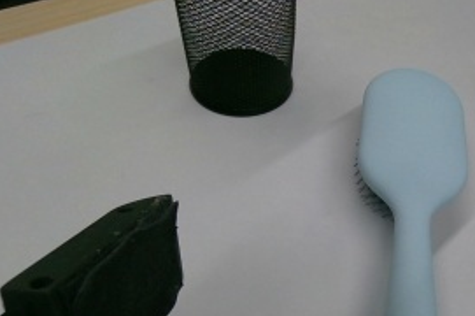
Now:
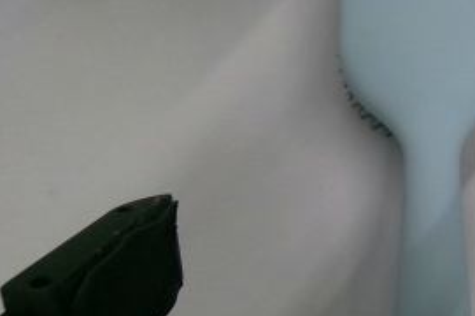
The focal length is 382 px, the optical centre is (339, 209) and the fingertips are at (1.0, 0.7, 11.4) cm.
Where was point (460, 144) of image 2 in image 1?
[430, 216]
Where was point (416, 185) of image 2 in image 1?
[402, 234]
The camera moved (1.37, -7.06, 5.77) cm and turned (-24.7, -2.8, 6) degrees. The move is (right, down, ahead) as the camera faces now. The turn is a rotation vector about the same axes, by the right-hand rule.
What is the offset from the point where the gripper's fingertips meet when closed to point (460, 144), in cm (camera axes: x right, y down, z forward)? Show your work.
Match in image 1: (430, 216)
Lens distortion: small
Corrected for the turn = (430, 216) rotated by (24.7, 2.8, -6) degrees = (451, 28)
Disparity in y = 28 - 144 = -116 px
Pixels from centre = 28 - 209 = -181 px
Depth = (focal length * move down - pixels from centre * move ahead) / disparity = (382 * (-7.06) - (-181) * 5.77) / (-116) = (-2696.92 - (-1044.37)) / (-116) = -1652.55 / (-116) = 14.2 cm
Right of the camera = (x - centre x) * depth / focal length = (460 - 339) * 14.2 / 382 = 4.5 cm
Down from the camera = (y - centre y) * depth / focal length = (144 - 209) * 14.2 / 382 = -2.4 cm
From the fingertips = (right, down, depth) - fingertips = (4.5, -2.4, 14.2) - (1.0, 0.7, 11.4) = (3.5, -3.1, 2.8) cm
Would closing now pinch that exact spot? no
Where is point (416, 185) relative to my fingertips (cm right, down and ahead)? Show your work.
Match in image 1: (402, 234)
Lens distortion: small
Corrected for the turn = (402, 234) rotated by (24.7, 2.8, -6) degrees = (420, 54)
Disparity in y = 54 - 185 = -131 px
Pixels from centre = 54 - 209 = -155 px
Depth = (focal length * move down - pixels from centre * move ahead) / disparity = (382 * (-7.06) - (-155) * 5.77) / (-131) = (-2696.92 - (-894.35)) / (-131) = -1802.57 / (-131) = 13.8 cm
Right of the camera = (x - centre x) * depth / focal length = (416 - 339) * 13.8 / 382 = 2.8 cm
Down from the camera = (y - centre y) * depth / focal length = (185 - 209) * 13.8 / 382 = -0.9 cm
From the fingertips = (right, down, depth) - fingertips = (2.8, -0.9, 13.8) - (1.0, 0.7, 11.4) = (1.8, -1.6, 2.4) cm
Would closing now pinch that exact spot? no
